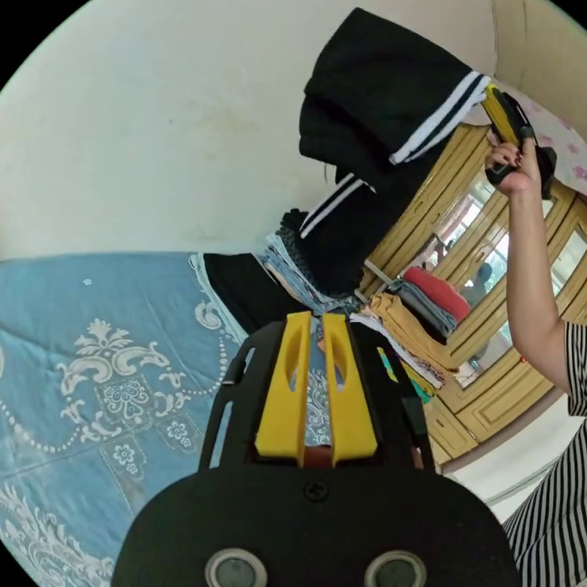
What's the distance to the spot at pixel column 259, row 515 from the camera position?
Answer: 1.4 inches
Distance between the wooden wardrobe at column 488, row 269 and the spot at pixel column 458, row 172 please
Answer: 30.1 inches
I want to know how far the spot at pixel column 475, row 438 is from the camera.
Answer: 47.6 inches
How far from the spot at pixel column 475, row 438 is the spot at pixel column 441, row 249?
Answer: 64.9 inches
